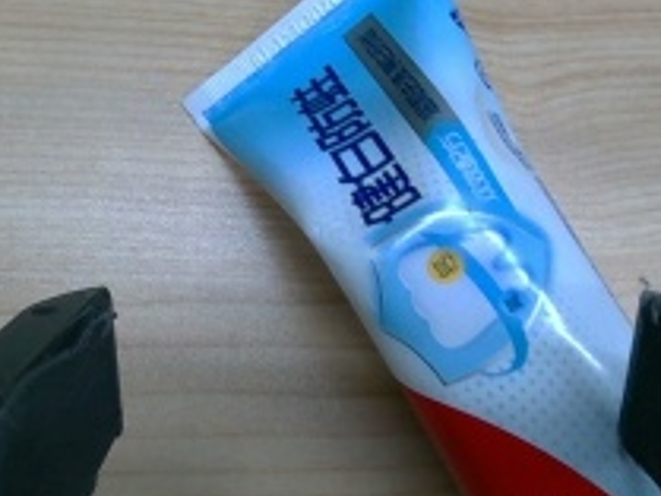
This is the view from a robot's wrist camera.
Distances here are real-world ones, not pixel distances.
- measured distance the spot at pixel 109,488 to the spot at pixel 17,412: 6.3 centimeters
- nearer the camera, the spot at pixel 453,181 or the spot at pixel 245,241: the spot at pixel 453,181
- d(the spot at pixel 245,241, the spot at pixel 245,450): 4.2 centimeters
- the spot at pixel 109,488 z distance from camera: 12.2 centimeters
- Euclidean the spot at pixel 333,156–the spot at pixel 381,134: 0.9 centimeters
